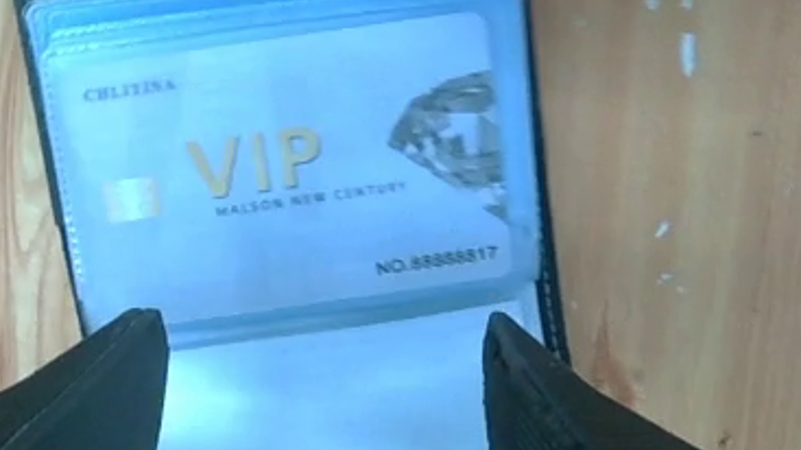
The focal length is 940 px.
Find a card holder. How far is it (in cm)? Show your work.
Position in the image: (311, 25)
Opposite edges: (79, 308), (549, 234)
Apparent size = sqrt((549 - 79)**2 + (308 - 234)**2) = 476 px
Actual size ~ 9.9 cm
Depth = focal length * actual size / apparent size = 940 * 9.9 / 476 = 19.6 cm
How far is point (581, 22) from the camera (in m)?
0.199
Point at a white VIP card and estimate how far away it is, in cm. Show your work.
Position in the image: (280, 162)
Opposite edges: (62, 195), (501, 149)
Apparent size = sqrt((501 - 62)**2 + (195 - 149)**2) = 441 px
Actual size ~ 8.9 cm
Depth = focal length * actual size / apparent size = 940 * 8.9 / 441 = 19.0 cm
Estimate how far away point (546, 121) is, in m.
0.202
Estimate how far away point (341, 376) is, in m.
0.199
